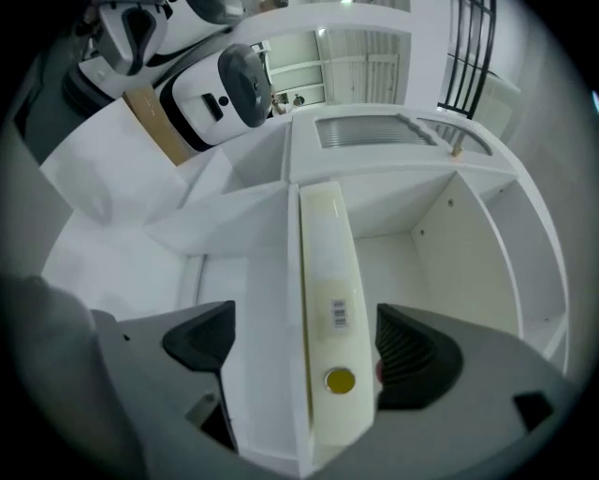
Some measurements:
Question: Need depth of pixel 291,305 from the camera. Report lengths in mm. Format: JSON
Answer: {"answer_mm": 136}

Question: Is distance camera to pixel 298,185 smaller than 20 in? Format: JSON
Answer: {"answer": true}

